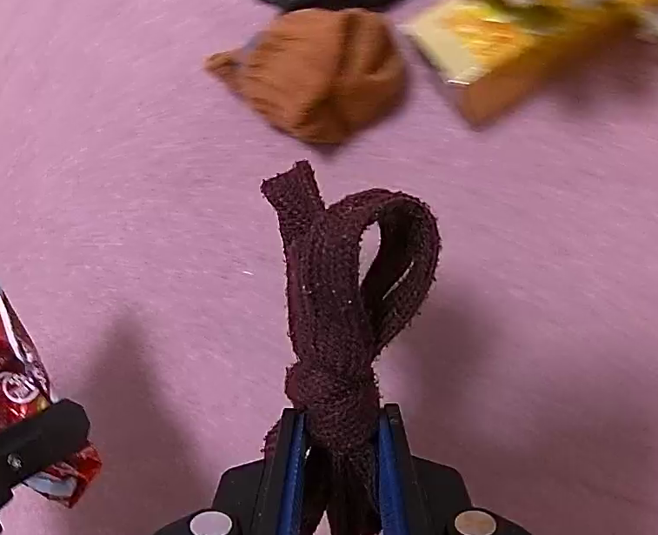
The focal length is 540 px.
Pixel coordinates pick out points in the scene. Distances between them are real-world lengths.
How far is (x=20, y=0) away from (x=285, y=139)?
0.897ft

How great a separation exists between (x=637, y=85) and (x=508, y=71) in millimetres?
55

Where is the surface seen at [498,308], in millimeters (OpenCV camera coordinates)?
(58, 14, 178)

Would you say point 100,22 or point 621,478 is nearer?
point 621,478

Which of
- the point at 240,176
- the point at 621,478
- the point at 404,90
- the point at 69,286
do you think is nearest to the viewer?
the point at 621,478

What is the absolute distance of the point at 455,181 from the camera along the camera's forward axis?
0.616 ft

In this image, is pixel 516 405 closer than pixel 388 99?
Yes

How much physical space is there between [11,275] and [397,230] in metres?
0.26

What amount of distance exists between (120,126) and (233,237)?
95 millimetres

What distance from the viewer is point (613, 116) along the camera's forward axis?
16.8 centimetres

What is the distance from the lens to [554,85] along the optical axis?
0.579ft

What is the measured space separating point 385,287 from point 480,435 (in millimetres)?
91

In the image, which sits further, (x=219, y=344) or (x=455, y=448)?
(x=219, y=344)

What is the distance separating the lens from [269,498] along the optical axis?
0.08 meters

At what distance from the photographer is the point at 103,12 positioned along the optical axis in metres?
0.27

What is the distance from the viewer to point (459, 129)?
0.19 meters

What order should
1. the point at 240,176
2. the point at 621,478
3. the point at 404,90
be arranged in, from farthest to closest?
1. the point at 240,176
2. the point at 404,90
3. the point at 621,478

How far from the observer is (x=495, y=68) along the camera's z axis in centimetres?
15.6

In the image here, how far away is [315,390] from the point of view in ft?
0.35

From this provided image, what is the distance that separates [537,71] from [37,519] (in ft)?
1.09

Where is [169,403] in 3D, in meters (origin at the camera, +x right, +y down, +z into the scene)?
(-0.071, 0.059, 0.223)

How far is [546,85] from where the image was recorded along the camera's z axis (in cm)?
17.8

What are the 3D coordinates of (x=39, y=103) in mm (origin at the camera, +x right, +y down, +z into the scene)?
(-177, -101, 283)
